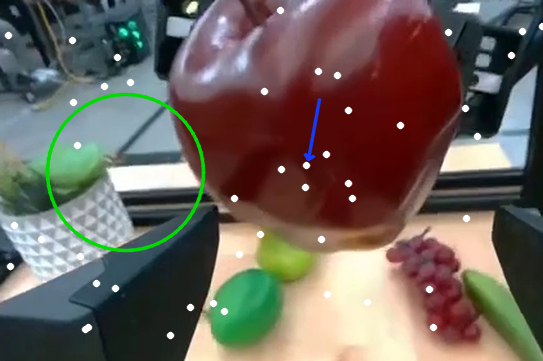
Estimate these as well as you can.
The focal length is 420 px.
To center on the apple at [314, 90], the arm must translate left.
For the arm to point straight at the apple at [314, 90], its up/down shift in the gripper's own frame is 4cm up.
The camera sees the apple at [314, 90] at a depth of 9cm.
